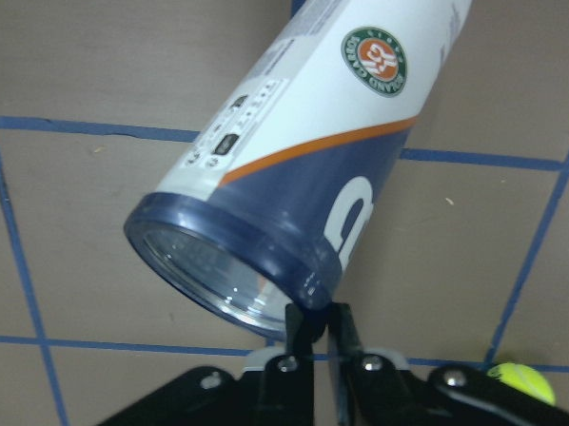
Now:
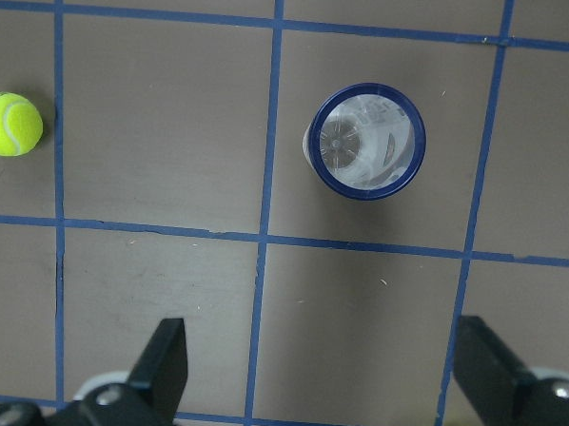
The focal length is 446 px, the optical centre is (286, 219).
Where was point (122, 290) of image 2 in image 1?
[93, 213]
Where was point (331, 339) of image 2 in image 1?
[372, 269]
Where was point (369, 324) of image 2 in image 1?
[423, 251]
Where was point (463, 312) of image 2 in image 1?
[547, 237]
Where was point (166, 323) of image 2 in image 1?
on the gripper
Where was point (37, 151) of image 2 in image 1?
out of view
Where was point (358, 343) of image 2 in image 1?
[405, 273]
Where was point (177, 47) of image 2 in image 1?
out of view
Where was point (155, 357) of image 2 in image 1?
on the gripper
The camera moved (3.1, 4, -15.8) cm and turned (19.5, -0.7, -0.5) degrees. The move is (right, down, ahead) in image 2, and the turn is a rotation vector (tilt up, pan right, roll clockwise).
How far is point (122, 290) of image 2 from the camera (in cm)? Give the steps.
Same point in image 1: (93, 213)
Lens distortion: small
Corrected for the turn = (93, 213) rotated by (-19.5, 0.7, 0.5) degrees = (88, 368)
Parallax in y = 368 - 290 = 78 px
Pixels from centre = 368 - 219 = 149 px
Depth = (focal length * move down - pixels from centre * move ahead) / parallax = (446 * 4 - 149 * (-15.8)) / 78 = (1784 - (-2354.2)) / 78 = 4138.2 / 78 = 53.1 cm
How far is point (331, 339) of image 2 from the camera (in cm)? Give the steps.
Same point in image 1: (372, 269)
Lens distortion: small
Corrected for the turn = (372, 269) rotated by (-19.5, 0.7, 0.5) degrees = (386, 437)
Parallax in y = 437 - 339 = 98 px
Pixels from centre = 437 - 219 = 218 px
Depth = (focal length * move down - pixels from centre * move ahead) / parallax = (446 * 4 - 218 * (-15.8)) / 98 = (1784 - (-3444.4)) / 98 = 5228.4 / 98 = 53.4 cm
